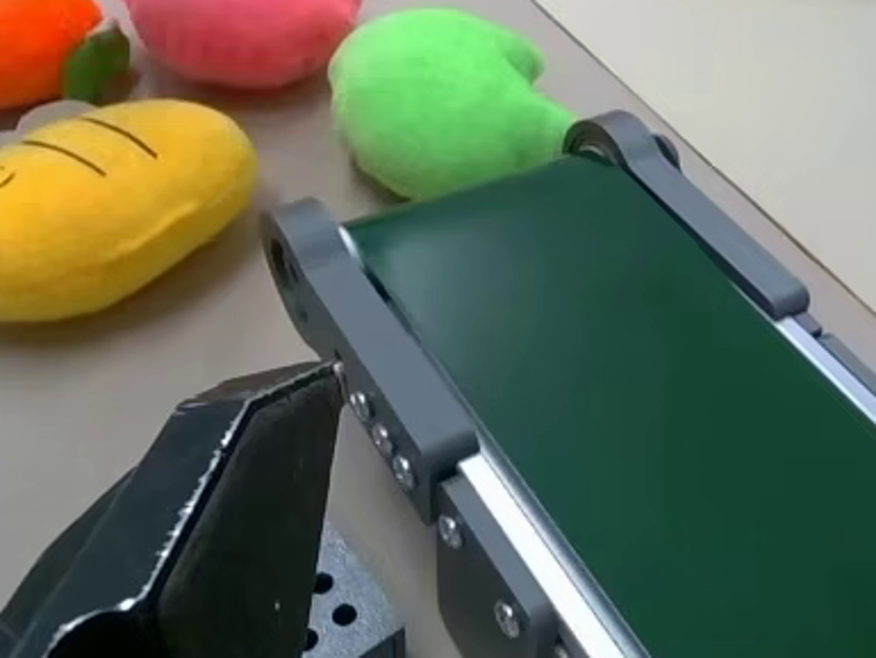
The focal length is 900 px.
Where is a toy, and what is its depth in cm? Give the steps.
Pixel: (244, 5)
Edges: (126, 3), (360, 3)
Span in pixels = 360 - 126 = 234 px
Actual span ≈ 9.0 cm
Distance from the camera = focal length * actual span / span in pixels = 900 * 9.0 / 234 = 34.6 cm
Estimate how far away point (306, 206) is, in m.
0.235
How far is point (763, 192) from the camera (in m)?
0.376
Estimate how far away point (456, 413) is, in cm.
19.8
